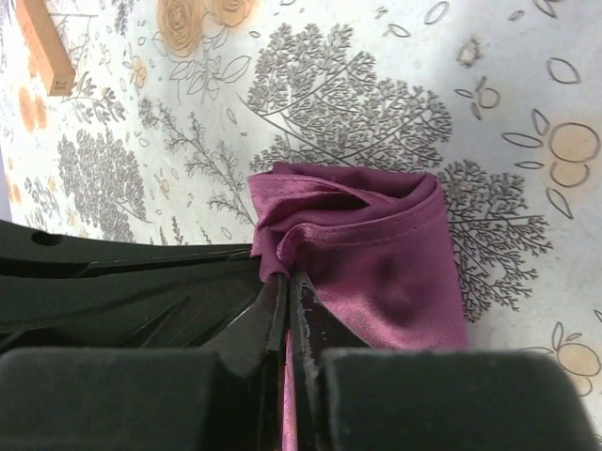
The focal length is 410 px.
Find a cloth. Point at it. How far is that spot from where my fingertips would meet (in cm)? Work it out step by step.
Where the fingertips would meet: pixel (289, 280), depth ~ 14.9 cm
Cloth: pixel (353, 225), depth ~ 12.3 cm
Ahead = object depth - fingertip depth = 12.3 - 14.9 = -2.6 cm
Right of the fingertips ~ 1.9 cm
Down from the fingertips ~ -2.0 cm
Total distance = sqrt(ahead**2 + right**2 + down**2) = sqrt((-2.6)**2 + 1.9**2 + (-2.0)**2) = 3.8 cm
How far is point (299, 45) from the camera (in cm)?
15.3
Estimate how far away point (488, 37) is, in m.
0.11
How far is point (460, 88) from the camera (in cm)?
11.8
